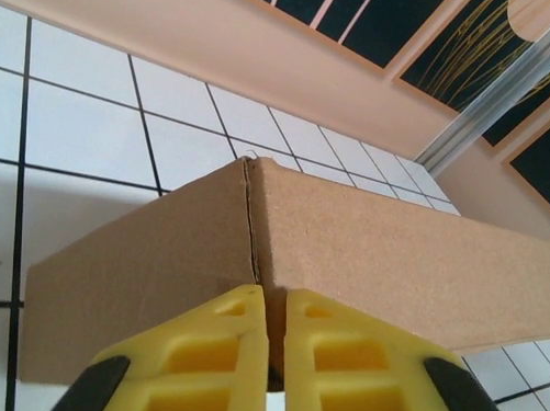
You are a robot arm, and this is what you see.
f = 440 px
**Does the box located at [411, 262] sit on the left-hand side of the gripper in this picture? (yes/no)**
No.

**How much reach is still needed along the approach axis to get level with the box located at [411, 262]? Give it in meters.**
0.040 m.

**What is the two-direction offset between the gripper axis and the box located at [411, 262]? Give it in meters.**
0.045 m right, 0.020 m down.

